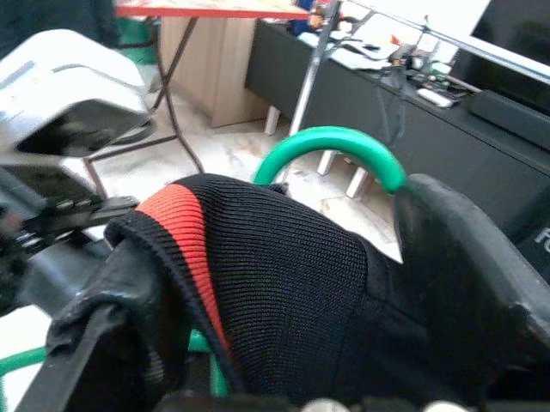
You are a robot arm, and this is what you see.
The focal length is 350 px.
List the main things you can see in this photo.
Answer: Dark ribbed fabric, gripper, green tube, folding table, low cabinet, metal poles
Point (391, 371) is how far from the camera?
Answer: 3.6 inches.
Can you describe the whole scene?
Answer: A black knitted item with a red stripe is close to the camera, with dark gripper parts around it and a curved green tube behind it. In the background is a room with a pale shiny floor, a red-edged table on thin crossed legs, and a long dark cabinet with clutter on top. A metal frame with thin poles also stands in the room.
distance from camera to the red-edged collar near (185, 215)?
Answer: 2.8 inches.
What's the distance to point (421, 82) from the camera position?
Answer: 43.8 inches.
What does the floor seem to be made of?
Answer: It looks like it is made of shiny, pale stone or marble-like tiles.
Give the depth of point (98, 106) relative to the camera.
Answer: 5.1 inches.
